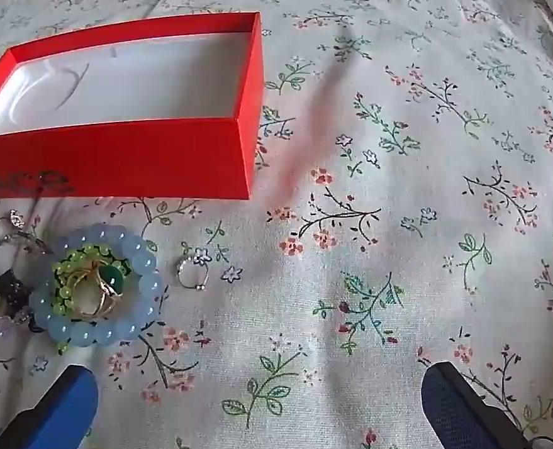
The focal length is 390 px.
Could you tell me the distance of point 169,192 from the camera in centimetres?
19.6

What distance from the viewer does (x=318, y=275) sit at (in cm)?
18.3

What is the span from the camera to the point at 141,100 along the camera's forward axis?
19.0 centimetres

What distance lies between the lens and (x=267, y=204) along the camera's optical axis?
0.650ft

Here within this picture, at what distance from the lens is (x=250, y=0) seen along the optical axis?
1.064ft

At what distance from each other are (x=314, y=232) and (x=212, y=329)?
6.9 cm

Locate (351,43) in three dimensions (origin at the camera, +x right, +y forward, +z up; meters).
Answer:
(0.058, 0.271, 0.139)

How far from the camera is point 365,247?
0.628 feet

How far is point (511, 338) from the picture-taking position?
6.53 inches

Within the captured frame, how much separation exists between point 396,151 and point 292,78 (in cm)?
8.7

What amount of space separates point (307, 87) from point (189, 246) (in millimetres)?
137

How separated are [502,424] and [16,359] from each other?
0.205 metres

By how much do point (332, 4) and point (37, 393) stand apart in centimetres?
38.7

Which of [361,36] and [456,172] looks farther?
[361,36]

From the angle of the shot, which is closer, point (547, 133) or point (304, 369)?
point (304, 369)

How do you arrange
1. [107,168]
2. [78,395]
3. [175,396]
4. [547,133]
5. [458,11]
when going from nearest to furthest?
[78,395] < [175,396] < [107,168] < [547,133] < [458,11]

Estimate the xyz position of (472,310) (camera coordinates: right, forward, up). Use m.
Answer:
(0.099, 0.175, -0.041)

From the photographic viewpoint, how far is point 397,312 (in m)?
0.173

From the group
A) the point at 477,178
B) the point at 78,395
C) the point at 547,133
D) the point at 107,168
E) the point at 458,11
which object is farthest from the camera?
the point at 458,11

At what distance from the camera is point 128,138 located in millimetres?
159

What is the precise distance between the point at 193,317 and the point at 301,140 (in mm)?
119

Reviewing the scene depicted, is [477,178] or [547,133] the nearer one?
[477,178]

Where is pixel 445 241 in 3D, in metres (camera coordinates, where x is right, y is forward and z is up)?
(0.090, 0.192, -0.008)
